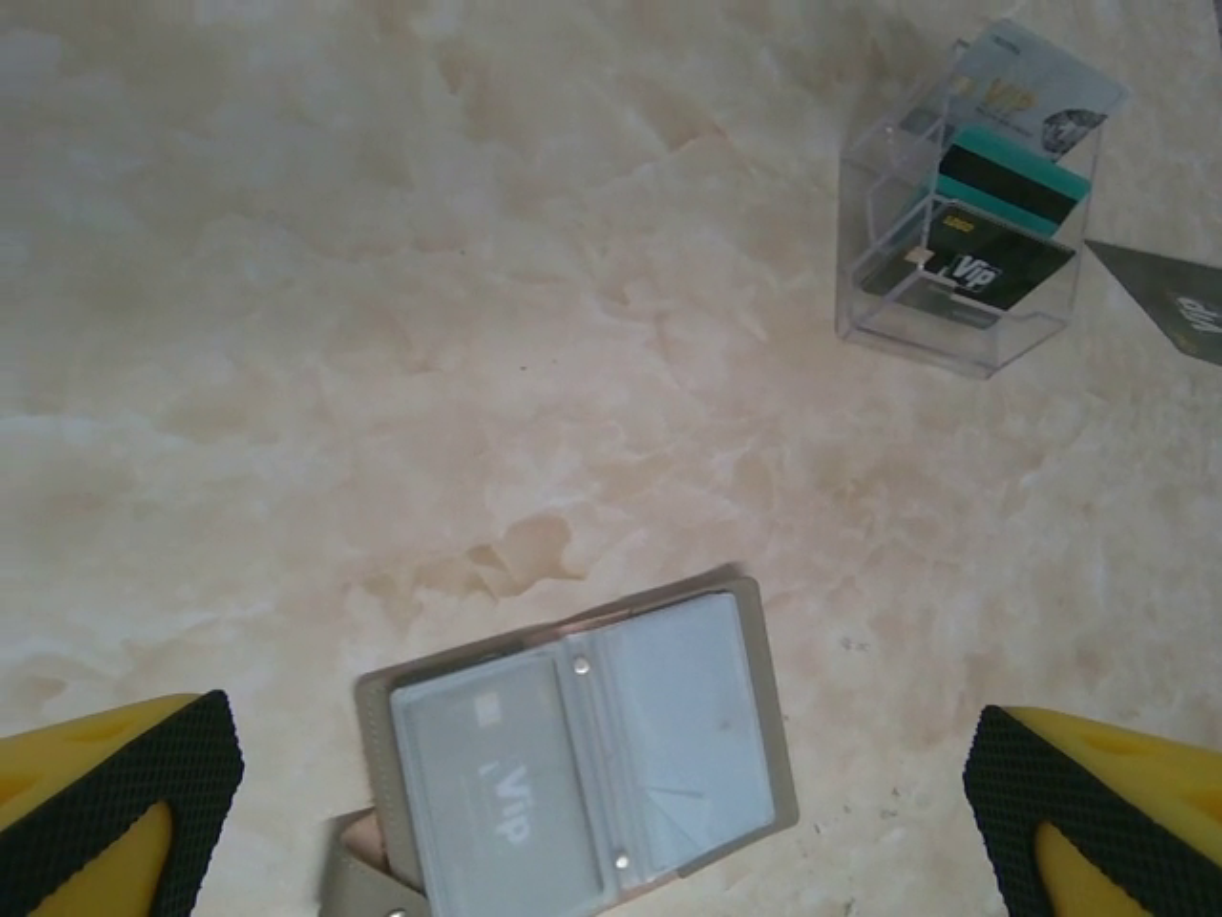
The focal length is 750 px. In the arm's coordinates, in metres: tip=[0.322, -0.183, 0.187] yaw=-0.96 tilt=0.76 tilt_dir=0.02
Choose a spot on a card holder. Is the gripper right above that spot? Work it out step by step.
Card holder: at (573, 746)
Spot straight below the gripper: (354, 641)
Offset right in the picture ≈ 0.075 m
Offset up in the picture ≈ -0.037 m
Picture right, in the arm's axes = (cos(yaw), sin(yaw)) = (cos(-0.96), sin(-0.96)) = (0.574, -0.819)
Picture up, in the arm's axes = (-sin(yaw), cos(yaw)) = (0.819, 0.574)
Move = offset right · picture right + offset up · picture up = 0.075 · (0.574, -0.819) + (-0.037) · (0.819, 0.574) = (0.013, -0.083) m
Target = tip + move = (0.322, -0.183) + (0.013, -0.083) = (0.335, -0.266) m
Length of the move = √(0.013² + (-0.083)²) = 0.084 m
Lined up (within 0.02 m)? 0.084 ≥ 0.02, so no
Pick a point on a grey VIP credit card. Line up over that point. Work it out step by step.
Grey VIP credit card: at (487, 793)
Spot straight below the gripper: (354, 641)
Offset right in the picture ≈ 0.044 m
Offset up in the picture ≈ -0.050 m
Picture right, in the arm's axes = (cos(yaw), sin(yaw)) = (cos(-0.96), sin(-0.96)) = (0.574, -0.819)
Picture up, in the arm's axes = (-sin(yaw), cos(yaw)) = (0.819, 0.574)
Move = offset right · picture right + offset up · picture up = 0.044 · (0.574, -0.819) + (-0.050) · (0.819, 0.574) = (-0.016, -0.065) m
Target = tip + move = (0.322, -0.183) + (-0.016, -0.065) = (0.306, -0.248) m
Length of the move = √((-0.016)² + (-0.065)²) = 0.067 m
Lined up to begin with (within 0.02 m)? 0.067 ≥ 0.02, so no
